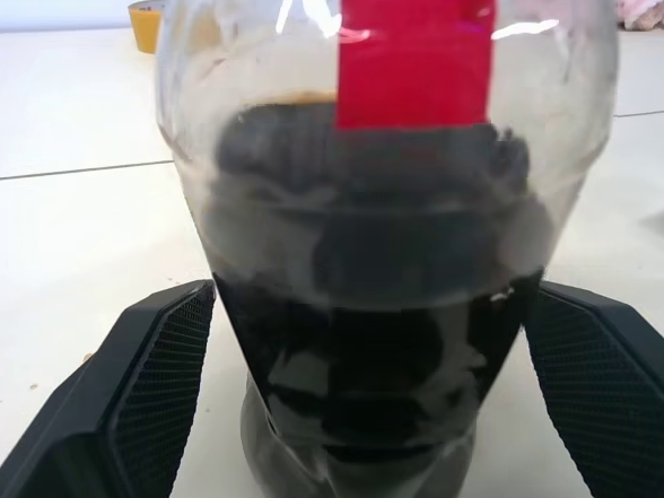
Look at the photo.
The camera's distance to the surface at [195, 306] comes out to 9.0 cm.
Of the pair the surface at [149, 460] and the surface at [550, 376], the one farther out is the surface at [550, 376].
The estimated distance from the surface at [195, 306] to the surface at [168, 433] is 2.6 cm.
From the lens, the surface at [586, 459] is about 7.6 cm away.
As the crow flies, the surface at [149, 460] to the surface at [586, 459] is 7.2 cm.
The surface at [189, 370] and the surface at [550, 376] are 7.0 cm apart.
